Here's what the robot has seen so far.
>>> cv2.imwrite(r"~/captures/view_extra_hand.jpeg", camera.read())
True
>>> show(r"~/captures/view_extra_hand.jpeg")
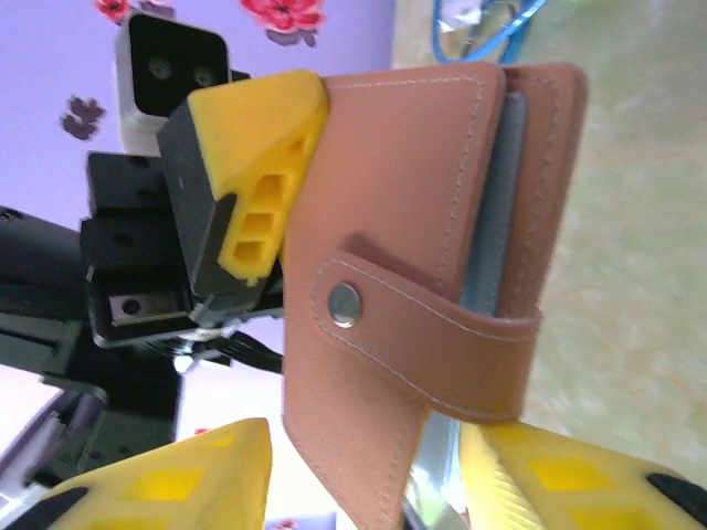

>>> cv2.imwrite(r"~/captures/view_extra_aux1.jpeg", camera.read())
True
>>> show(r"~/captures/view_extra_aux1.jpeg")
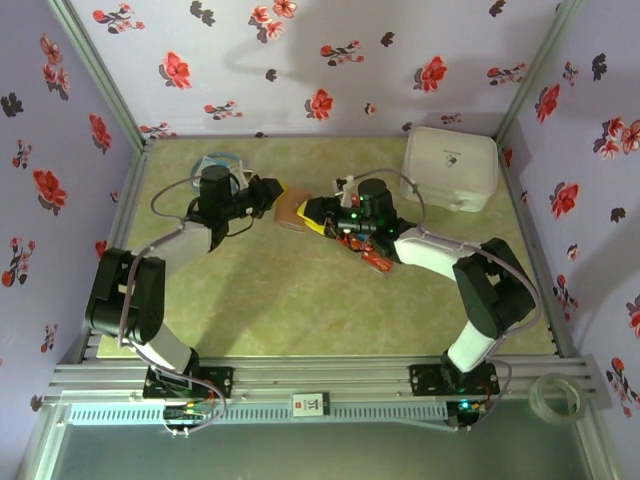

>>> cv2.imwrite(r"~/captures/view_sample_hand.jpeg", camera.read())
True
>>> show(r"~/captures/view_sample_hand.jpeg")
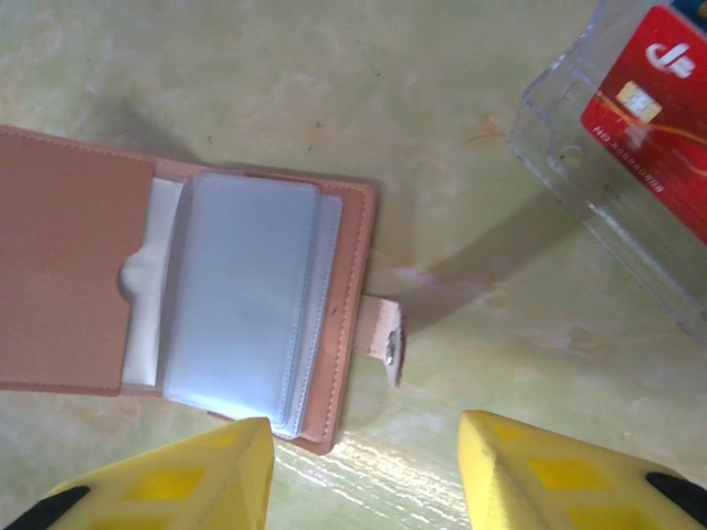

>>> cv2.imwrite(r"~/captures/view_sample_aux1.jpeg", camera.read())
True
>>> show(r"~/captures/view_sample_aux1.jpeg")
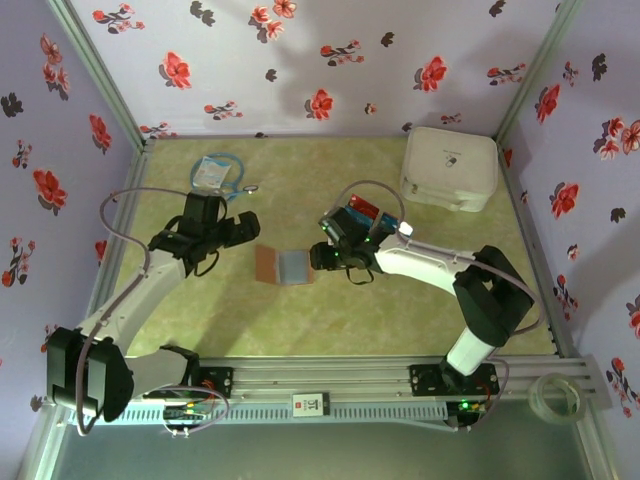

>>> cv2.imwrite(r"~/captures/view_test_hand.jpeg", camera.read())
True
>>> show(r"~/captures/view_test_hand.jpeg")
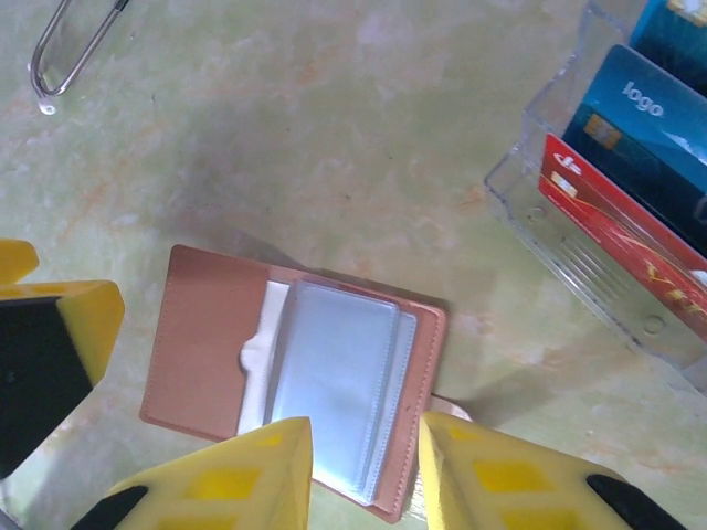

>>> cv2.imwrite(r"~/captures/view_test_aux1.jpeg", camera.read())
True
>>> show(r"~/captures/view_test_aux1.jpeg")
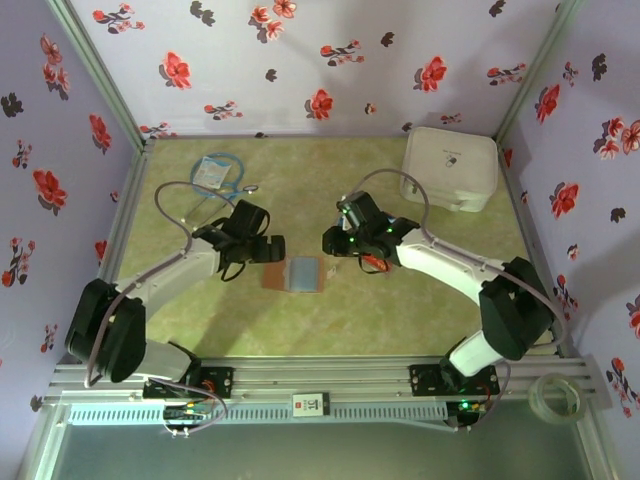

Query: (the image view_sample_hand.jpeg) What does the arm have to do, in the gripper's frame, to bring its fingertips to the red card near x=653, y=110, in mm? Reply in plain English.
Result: Estimate: 73 millimeters to the right, 63 millimeters up and 45 millimeters forward.
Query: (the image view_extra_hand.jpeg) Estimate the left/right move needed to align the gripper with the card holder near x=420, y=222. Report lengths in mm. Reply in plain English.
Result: Maybe 11 millimeters to the right.
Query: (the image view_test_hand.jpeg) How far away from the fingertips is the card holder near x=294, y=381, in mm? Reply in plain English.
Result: 144 millimeters, roughly.
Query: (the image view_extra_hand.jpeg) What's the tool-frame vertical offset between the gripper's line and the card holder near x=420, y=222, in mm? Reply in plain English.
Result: Go 43 millimeters up.
